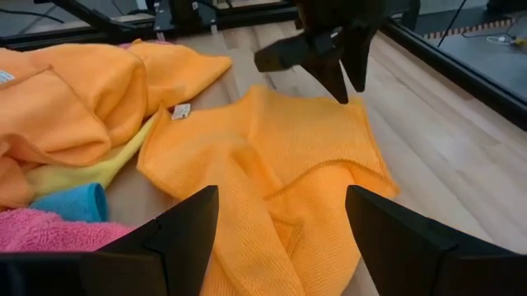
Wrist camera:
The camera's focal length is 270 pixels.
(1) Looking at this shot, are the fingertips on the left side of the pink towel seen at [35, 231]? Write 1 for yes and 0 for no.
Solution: 0
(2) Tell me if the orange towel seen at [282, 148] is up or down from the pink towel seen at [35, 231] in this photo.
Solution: up
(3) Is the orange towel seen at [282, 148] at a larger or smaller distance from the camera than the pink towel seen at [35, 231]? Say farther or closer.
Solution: farther
